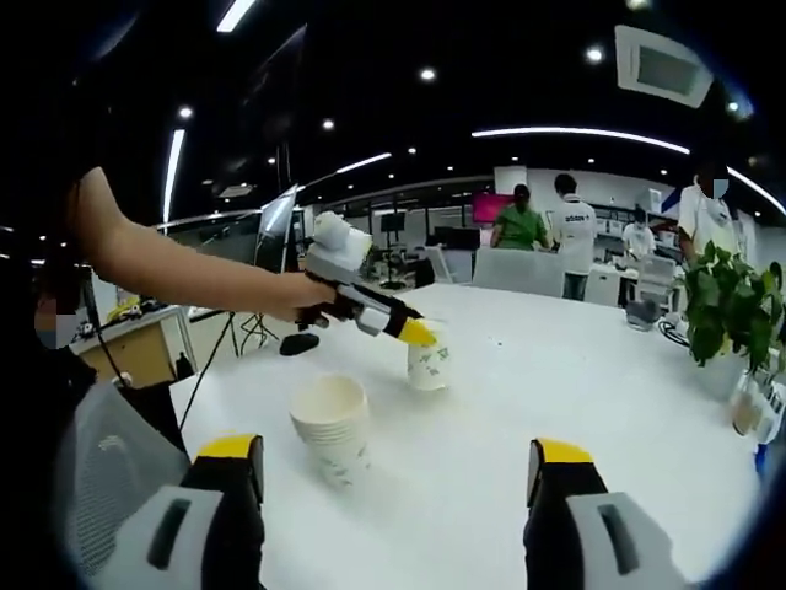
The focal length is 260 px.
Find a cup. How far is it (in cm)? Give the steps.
Pixel: (426, 361)
Endpoints: (408, 355), (448, 355)
Apparent span = 448 - 408 = 40 px
Actual span: about 5.7 cm
Depth = focal length * actual span / apparent span = 260 * 5.7 / 40 = 37.0 cm
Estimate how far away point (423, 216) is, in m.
5.26
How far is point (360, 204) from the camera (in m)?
5.44
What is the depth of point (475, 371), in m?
0.46
